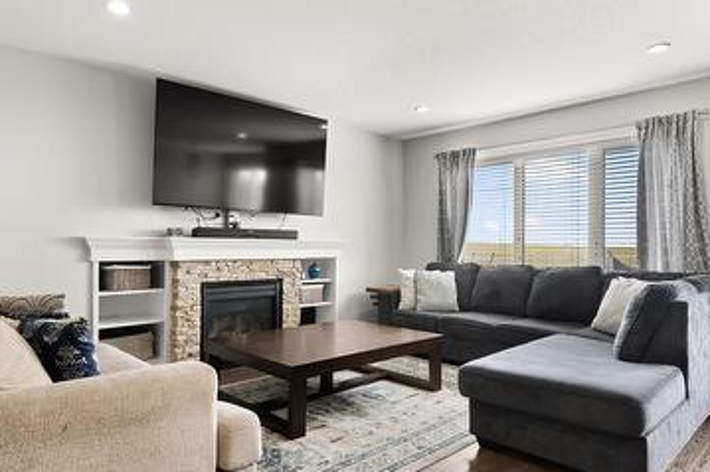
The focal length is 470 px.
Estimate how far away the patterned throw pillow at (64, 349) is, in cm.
170.2
